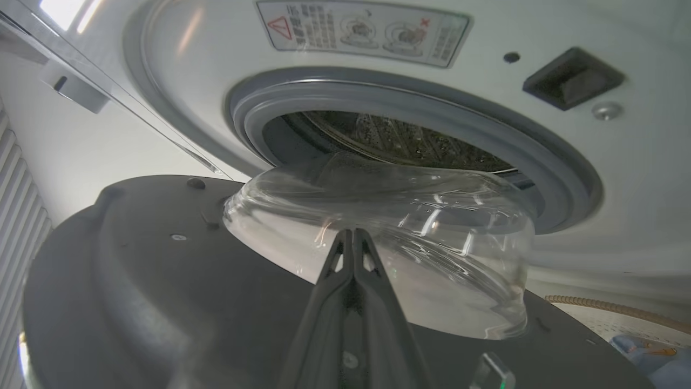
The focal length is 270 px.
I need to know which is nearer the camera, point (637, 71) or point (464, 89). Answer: point (637, 71)
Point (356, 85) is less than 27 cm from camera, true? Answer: Yes
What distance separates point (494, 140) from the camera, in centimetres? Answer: 14.0
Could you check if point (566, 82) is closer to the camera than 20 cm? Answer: Yes
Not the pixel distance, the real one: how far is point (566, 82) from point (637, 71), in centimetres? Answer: 2.1
